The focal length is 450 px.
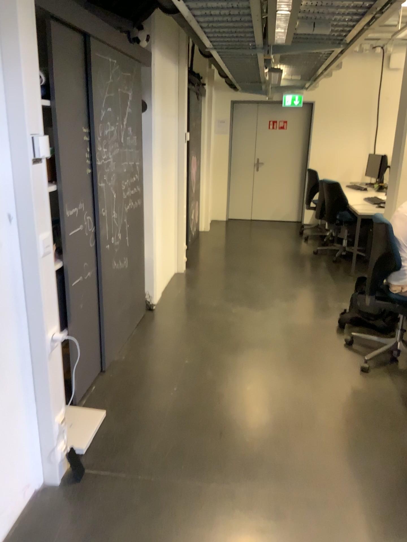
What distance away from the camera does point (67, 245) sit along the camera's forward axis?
2350mm

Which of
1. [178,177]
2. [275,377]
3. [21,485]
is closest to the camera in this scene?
[21,485]

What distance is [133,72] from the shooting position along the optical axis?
3.19m

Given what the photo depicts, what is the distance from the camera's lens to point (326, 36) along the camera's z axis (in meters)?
2.86

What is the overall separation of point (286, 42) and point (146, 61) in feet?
3.68

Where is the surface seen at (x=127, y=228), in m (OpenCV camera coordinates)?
(-0.55, -0.27, 3.31)

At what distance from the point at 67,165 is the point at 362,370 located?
229cm

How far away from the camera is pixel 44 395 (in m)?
1.91

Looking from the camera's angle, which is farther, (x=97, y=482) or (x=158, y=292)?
(x=158, y=292)

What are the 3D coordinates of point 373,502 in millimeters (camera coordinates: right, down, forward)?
(750, 1043, 1993)

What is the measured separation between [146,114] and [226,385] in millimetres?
2175

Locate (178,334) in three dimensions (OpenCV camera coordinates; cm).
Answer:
(-19, 54, 355)

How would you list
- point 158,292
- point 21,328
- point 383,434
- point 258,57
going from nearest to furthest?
point 21,328 → point 383,434 → point 258,57 → point 158,292

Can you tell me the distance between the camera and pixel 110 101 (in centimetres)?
280

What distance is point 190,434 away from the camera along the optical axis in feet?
7.84

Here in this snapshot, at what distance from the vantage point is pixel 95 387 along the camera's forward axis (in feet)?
9.16

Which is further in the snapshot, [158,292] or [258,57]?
[158,292]

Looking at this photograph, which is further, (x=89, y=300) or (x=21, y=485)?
(x=89, y=300)

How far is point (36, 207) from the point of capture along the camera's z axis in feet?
5.58

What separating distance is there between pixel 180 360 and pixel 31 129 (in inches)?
77.7

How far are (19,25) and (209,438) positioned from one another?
6.63 feet

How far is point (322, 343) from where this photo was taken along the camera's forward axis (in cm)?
346

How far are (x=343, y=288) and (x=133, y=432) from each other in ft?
10.0
